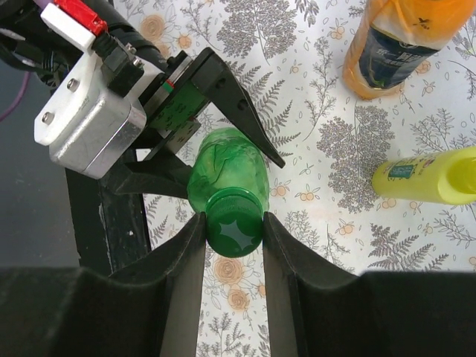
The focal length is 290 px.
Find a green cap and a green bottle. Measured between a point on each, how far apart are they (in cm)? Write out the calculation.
Green cap: pixel (233, 210), depth ≈ 13.8 cm
Green bottle: pixel (235, 230), depth ≈ 13.8 cm
Gap across the image ≈ 1.0 cm
Depth gap = 13.8 − 13.8 = 0.0 cm
Straight-line distance = √(gap across the image² + depth gap²) = √(1.0² + 0.0²) = 1.0 cm
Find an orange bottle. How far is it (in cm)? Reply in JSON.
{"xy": [400, 33], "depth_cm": 20.0}
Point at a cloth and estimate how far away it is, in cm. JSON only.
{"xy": [285, 47], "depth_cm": 37.7}
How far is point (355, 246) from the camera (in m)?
0.358
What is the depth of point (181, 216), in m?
0.408
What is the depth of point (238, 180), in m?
0.176
